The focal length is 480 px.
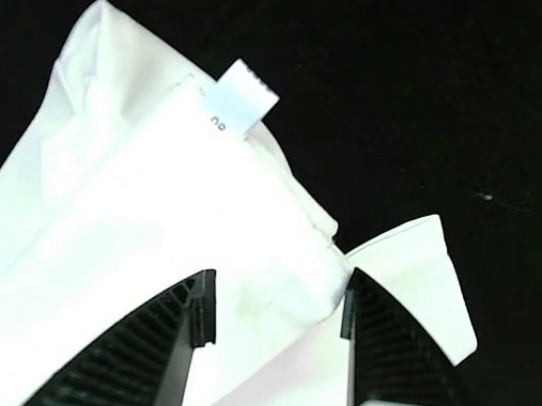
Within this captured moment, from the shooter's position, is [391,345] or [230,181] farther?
[230,181]

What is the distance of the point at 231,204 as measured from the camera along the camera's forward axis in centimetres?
15.9

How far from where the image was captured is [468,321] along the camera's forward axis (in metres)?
0.235

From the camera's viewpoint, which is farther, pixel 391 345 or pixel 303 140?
pixel 303 140

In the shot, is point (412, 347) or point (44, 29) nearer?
point (412, 347)

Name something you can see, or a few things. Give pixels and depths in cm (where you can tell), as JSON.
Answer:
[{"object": "white shirt", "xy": [135, 194], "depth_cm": 16.2}, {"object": "neck label", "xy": [236, 99]}]

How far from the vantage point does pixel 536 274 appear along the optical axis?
0.227 metres

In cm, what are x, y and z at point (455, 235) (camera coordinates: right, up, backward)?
(8.1, -1.4, -21.7)

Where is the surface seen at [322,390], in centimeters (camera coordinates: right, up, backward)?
(2.3, -8.6, -22.5)

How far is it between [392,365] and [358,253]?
0.124 metres

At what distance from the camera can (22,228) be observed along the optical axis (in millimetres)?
190

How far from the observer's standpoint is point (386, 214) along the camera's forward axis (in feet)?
0.695

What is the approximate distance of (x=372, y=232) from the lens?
215 millimetres

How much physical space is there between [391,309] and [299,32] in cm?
11.1

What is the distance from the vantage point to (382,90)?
19.0 centimetres

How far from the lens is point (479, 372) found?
0.822ft

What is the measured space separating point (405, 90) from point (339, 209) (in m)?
0.056

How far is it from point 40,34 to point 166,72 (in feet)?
0.163
